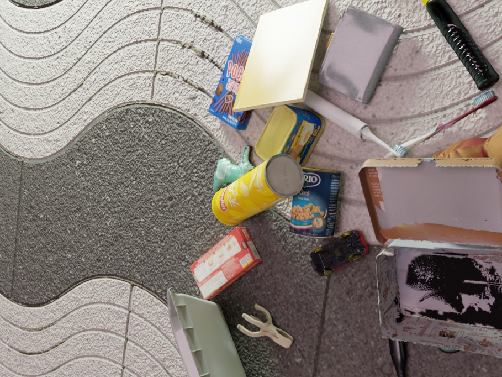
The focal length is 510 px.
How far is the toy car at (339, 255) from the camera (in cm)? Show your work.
Edges: (312, 266), (364, 239)
Physical size across the line of sight ≈ 9.7 cm
Size in the image = sqrt((364 - 312)^2 + (266 - 239)^2) = 59 px
Distance from the camera = focal length * physical size / size in the image = 510 * 9.7 / 59 = 83.8 cm
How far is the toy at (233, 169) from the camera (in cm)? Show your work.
Edges: (213, 191), (254, 166)
Physical size across the line of sight ≈ 8.9 cm
Size in the image = sqrt((254 - 213)^2 + (191 - 166)^2) = 48 px
Distance from the camera = focal length * physical size / size in the image = 510 * 8.9 / 48 = 94.6 cm
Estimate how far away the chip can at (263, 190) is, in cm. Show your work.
Edges: (212, 212), (301, 166)
Physical size across the line of sight ≈ 16.7 cm
Size in the image = sqrt((301 - 212)^2 + (212 - 166)^2) = 100 px
Distance from the camera = focal length * physical size / size in the image = 510 * 16.7 / 100 = 85.2 cm
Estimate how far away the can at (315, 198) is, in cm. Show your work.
Edges: (319, 168), (310, 236)
Physical size across the line of sight ≈ 11.3 cm
Size in the image = sqrt((319 - 310)^2 + (236 - 168)^2) = 69 px
Distance from the camera = focal length * physical size / size in the image = 510 * 11.3 / 69 = 83.5 cm
